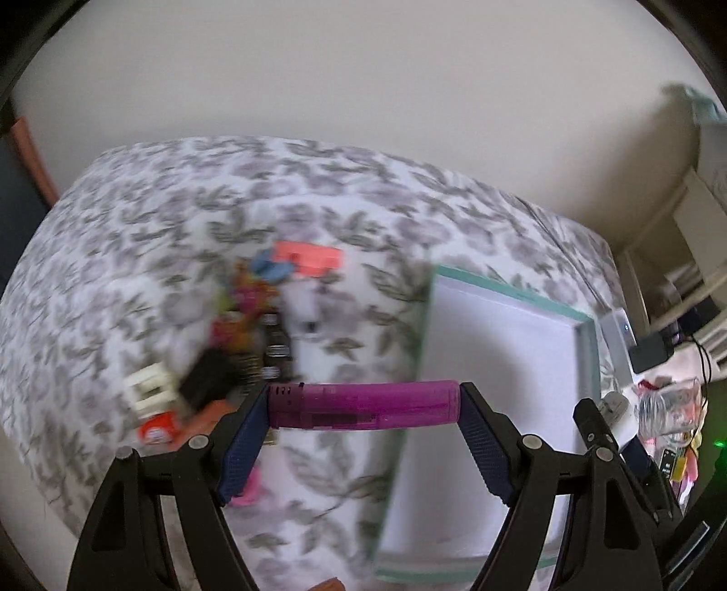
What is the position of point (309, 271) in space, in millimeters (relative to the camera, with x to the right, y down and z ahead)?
(-54, -42, 282)

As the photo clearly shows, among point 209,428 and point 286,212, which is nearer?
point 209,428

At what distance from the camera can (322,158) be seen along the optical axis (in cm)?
37.8

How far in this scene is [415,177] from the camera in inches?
14.70

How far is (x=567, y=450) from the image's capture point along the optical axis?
218mm

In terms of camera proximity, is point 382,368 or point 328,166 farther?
point 328,166

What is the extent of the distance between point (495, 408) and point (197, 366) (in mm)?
269

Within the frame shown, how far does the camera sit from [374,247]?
0.308 m

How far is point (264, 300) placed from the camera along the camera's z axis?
235 mm

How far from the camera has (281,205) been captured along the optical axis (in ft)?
1.072

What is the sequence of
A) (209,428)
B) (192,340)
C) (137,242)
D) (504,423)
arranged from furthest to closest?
(137,242) → (192,340) → (209,428) → (504,423)

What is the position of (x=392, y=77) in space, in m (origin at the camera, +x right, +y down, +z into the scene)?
(0.044, -0.342, 0.298)

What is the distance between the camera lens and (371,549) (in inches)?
6.88

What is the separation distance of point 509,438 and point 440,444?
17.1 centimetres

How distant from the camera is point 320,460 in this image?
20.9cm

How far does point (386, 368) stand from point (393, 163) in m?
0.311

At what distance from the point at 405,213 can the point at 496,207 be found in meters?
0.155

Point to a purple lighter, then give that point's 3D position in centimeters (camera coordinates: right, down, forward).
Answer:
(364, 405), at (0.1, 3.5, 10.1)
